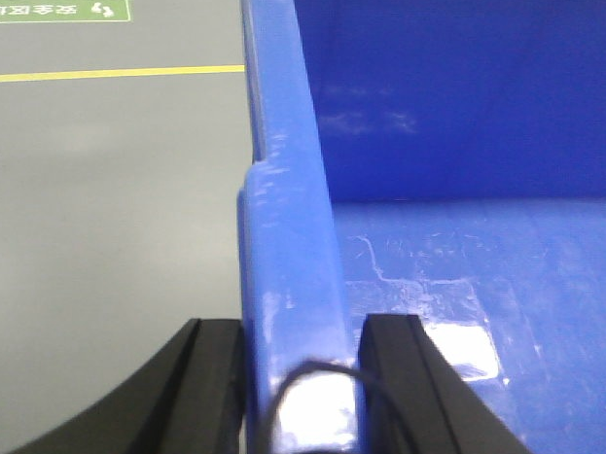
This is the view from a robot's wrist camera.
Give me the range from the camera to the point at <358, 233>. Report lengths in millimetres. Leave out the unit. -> 332
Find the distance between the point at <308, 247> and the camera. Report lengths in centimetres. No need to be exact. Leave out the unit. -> 12
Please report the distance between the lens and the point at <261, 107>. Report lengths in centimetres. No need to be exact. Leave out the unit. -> 14
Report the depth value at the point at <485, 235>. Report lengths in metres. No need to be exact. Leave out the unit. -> 0.34
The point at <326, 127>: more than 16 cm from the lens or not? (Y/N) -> Y.
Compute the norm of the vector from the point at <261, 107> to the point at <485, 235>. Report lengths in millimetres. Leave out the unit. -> 248
